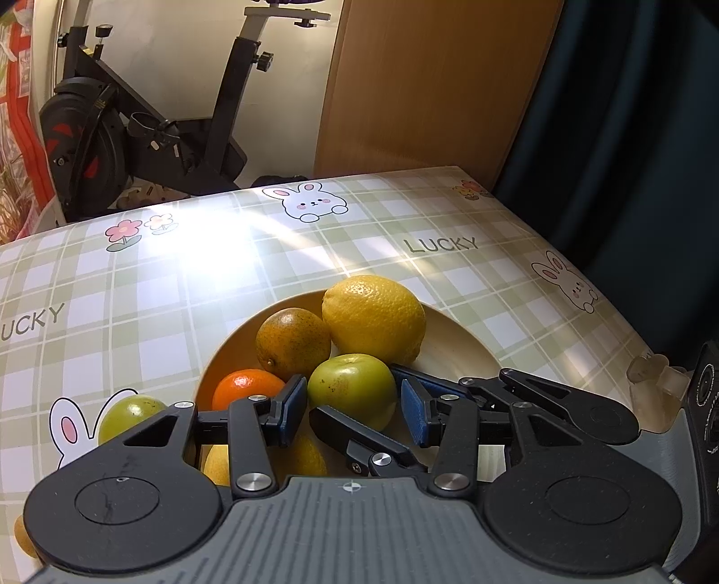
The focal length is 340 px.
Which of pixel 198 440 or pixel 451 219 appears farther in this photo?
pixel 451 219

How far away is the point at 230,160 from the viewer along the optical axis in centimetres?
83.6

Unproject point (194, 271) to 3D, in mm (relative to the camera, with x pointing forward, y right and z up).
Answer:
(248, -126, 26)

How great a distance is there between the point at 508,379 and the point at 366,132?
0.440 meters

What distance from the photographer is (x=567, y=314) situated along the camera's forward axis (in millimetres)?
296

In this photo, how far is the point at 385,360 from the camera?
0.182m

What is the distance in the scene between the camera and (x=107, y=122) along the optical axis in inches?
25.97

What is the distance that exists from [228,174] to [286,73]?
463 mm

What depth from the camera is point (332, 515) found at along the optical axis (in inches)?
2.04

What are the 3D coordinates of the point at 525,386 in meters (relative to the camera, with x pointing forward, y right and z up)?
(0.151, 0.088, -0.042)

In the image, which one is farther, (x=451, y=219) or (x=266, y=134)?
(x=266, y=134)

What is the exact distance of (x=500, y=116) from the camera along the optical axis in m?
0.430

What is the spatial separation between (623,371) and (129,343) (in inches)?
17.14

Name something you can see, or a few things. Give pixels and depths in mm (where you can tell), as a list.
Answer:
- clear plastic clip [652, 378]
- yellow fruit [306, 458]
- green fruit [355, 395]: 139 mm
- tangerine [247, 391]
- tan plate [463, 342]: 218 mm
- big yellow citrus [373, 319]: 179 mm

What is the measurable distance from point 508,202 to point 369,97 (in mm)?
290

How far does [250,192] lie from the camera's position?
1.121 ft

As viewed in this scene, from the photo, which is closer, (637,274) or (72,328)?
(72,328)

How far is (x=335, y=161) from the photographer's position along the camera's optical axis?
513 mm
